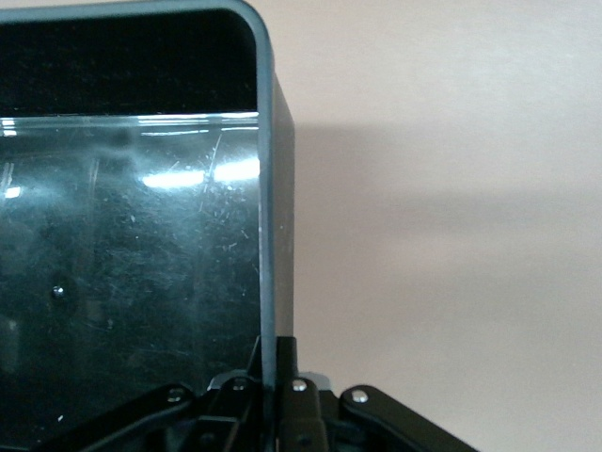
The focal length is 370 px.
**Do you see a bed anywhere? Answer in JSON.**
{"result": false}

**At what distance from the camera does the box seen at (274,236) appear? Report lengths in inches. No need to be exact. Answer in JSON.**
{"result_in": 5}

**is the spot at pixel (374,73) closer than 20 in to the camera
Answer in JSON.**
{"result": true}

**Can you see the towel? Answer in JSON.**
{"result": false}

